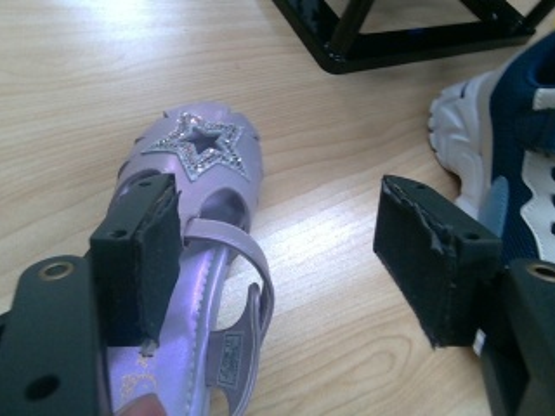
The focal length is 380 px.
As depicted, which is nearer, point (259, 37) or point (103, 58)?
point (103, 58)

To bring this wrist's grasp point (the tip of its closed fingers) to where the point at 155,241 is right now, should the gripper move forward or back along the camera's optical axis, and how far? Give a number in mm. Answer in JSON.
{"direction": "back", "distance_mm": 28}

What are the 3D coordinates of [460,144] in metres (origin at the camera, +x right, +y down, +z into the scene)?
(0.121, -0.042, 0.257)

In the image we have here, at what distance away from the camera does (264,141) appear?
0.24m

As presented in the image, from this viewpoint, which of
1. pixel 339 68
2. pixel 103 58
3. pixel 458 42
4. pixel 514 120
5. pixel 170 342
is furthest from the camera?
pixel 458 42

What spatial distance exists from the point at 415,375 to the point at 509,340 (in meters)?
0.13

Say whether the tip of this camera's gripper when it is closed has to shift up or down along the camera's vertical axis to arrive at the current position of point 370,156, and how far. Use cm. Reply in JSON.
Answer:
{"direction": "up", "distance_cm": 3.7}

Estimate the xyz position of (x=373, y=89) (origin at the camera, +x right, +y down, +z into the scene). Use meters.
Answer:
(0.075, -0.093, 0.299)

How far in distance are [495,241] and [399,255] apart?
2.7 cm

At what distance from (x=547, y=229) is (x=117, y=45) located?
0.27 meters

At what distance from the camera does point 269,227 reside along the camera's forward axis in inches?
8.25

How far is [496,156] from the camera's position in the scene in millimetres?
216

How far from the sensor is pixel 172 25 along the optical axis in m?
0.27

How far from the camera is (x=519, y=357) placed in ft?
0.23

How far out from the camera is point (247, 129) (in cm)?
18.9

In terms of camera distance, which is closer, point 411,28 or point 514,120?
point 514,120

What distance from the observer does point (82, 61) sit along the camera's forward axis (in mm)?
232

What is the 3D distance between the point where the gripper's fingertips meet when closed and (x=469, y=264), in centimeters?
5.0

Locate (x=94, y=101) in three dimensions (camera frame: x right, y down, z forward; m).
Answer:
(-0.111, -0.064, 0.220)

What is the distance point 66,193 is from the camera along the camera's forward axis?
0.19 metres

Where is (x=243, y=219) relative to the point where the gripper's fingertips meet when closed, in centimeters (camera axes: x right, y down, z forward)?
(-1.8, 0.3, 5.3)

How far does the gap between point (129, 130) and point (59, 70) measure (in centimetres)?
6.3

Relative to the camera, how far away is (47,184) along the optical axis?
0.610 ft

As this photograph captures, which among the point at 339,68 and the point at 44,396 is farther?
the point at 339,68

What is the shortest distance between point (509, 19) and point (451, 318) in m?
0.43

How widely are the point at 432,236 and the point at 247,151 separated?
109 millimetres

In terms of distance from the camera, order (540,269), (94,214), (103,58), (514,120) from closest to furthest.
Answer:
(540,269)
(94,214)
(514,120)
(103,58)
